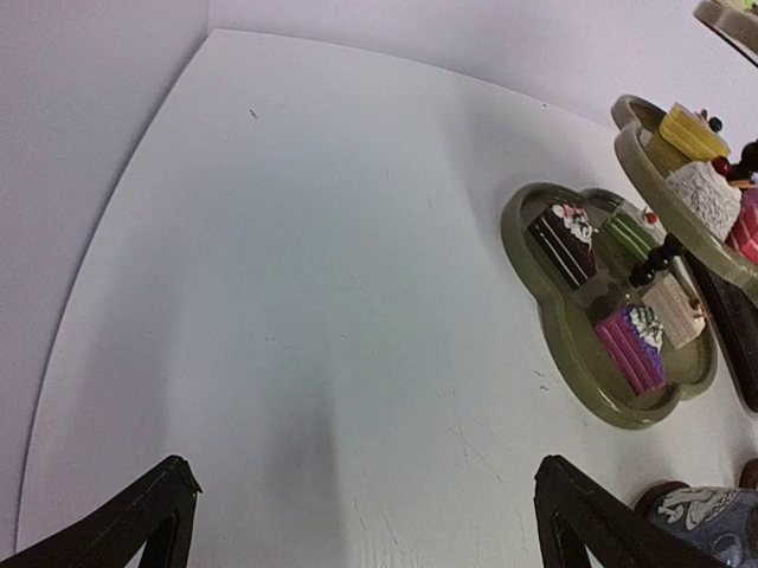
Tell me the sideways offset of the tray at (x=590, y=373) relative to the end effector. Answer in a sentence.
The horizontal offset in the image from the tool tip to the tray at (x=590, y=373) is 16.2 cm right.
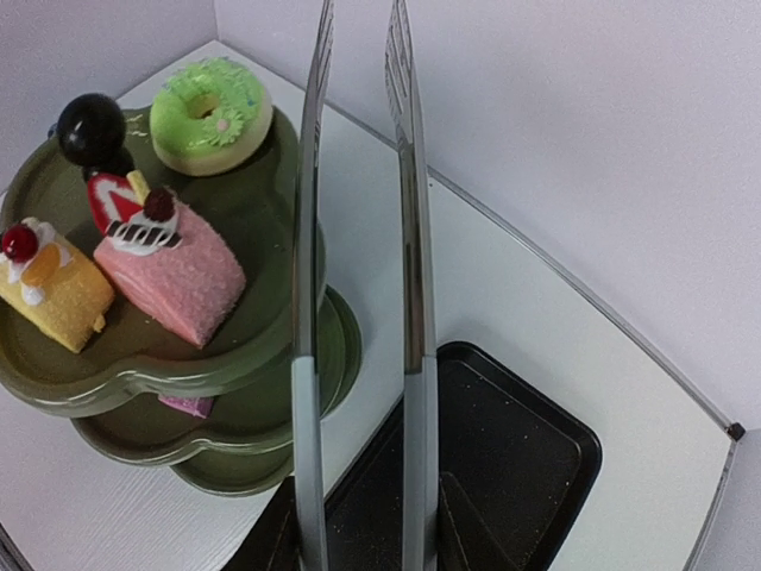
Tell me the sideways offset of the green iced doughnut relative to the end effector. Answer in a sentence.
The horizontal offset in the image from the tool tip to the green iced doughnut is 7.8 cm left.
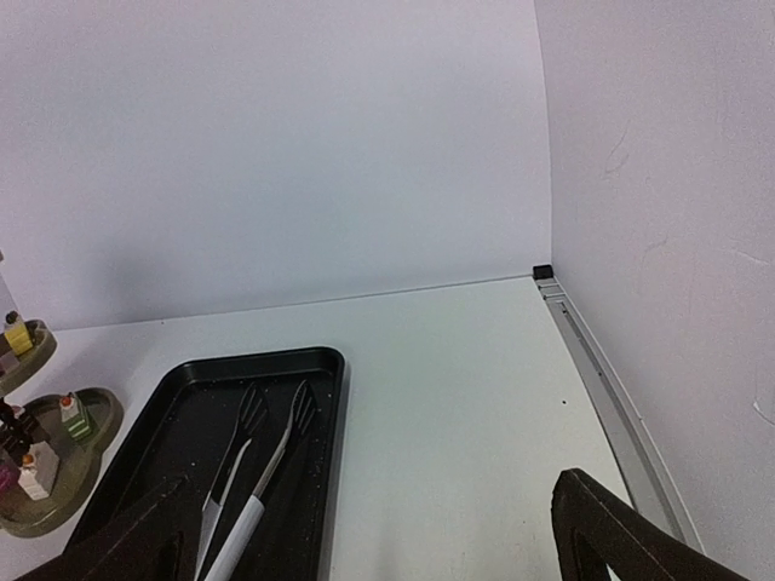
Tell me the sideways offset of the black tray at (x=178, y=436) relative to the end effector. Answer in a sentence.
The horizontal offset in the image from the tool tip to the black tray is 22.1 cm left.
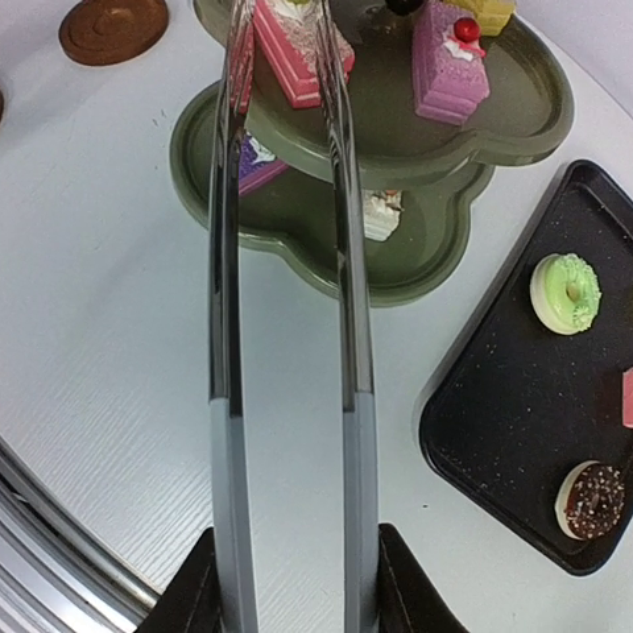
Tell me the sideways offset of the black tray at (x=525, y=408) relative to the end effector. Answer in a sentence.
The horizontal offset in the image from the tool tip to the black tray is 18.6 cm right.
